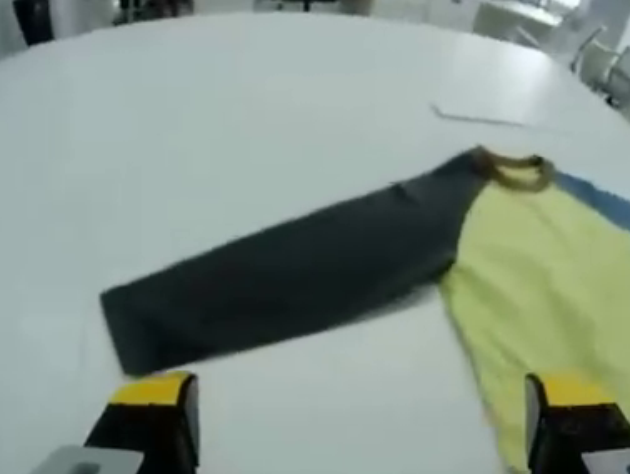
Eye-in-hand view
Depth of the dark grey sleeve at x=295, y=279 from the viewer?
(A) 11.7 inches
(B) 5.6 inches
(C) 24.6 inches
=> (A)
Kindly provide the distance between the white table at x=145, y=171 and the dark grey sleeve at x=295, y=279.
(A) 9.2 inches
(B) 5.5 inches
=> (A)
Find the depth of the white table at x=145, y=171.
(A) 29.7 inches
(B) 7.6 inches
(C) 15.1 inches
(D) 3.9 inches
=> (C)
